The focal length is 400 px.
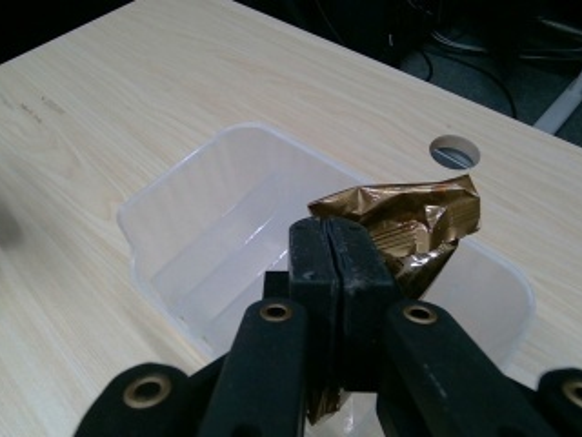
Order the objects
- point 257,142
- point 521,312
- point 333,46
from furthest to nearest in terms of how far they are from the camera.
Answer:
point 333,46, point 257,142, point 521,312

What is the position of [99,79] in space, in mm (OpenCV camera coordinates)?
(-246, -179, 501)

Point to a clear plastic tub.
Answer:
(175, 193)

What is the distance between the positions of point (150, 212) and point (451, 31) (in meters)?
1.719

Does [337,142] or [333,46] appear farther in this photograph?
[333,46]

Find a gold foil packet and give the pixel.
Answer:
[410,223]

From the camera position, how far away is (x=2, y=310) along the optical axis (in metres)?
0.320

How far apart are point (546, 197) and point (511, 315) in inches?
7.24

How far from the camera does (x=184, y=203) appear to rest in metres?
0.310

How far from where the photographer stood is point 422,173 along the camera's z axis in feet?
1.261

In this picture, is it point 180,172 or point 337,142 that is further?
point 337,142

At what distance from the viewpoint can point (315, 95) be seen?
0.460 metres

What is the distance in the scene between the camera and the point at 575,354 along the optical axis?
280mm

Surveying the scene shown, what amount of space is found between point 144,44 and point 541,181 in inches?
20.17

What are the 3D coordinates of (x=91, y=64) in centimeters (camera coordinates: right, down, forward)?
(-26.7, -20.6, 52.2)

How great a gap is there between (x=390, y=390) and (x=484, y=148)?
1.274 feet

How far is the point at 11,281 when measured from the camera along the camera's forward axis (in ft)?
1.103

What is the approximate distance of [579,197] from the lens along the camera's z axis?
14.16 inches

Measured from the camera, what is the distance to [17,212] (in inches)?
14.98
